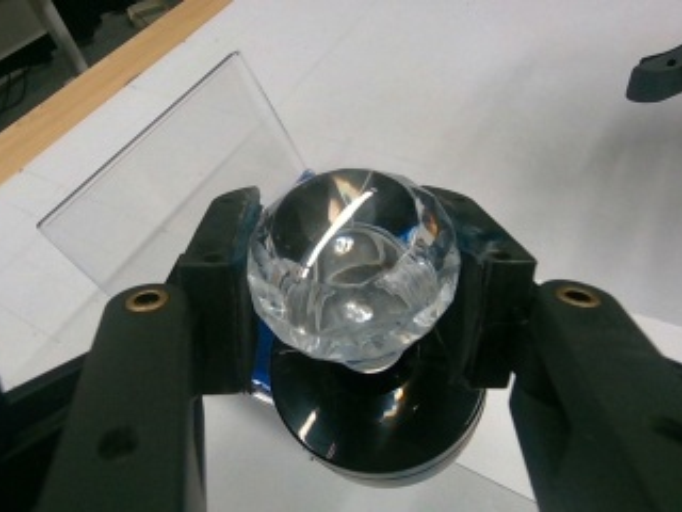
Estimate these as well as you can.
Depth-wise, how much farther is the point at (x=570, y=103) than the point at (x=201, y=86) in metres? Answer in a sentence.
The point at (x=570, y=103) sits 0.108 m further back.
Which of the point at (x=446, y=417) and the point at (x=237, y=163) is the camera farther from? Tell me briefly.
The point at (x=237, y=163), by depth.
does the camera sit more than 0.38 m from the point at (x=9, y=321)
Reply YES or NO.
NO
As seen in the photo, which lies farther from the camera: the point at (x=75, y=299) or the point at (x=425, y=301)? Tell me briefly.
Probably the point at (x=75, y=299).
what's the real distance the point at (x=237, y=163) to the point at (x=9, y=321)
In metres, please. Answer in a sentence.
The distance is about 0.164 m.
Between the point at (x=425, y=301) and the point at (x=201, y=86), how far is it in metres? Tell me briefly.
Looks like 0.195 m.
